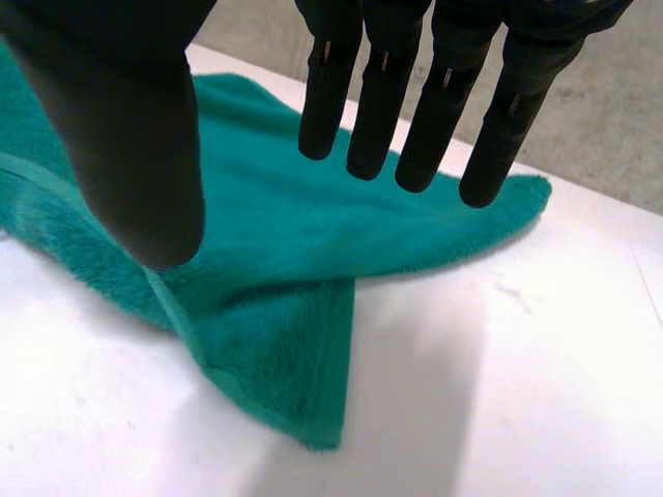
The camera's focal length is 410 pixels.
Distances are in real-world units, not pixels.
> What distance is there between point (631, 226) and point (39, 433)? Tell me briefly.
It comes to 57.4 centimeters.
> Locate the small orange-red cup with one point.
I don't see a small orange-red cup.
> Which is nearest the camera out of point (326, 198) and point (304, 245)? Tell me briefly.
Going with point (304, 245).
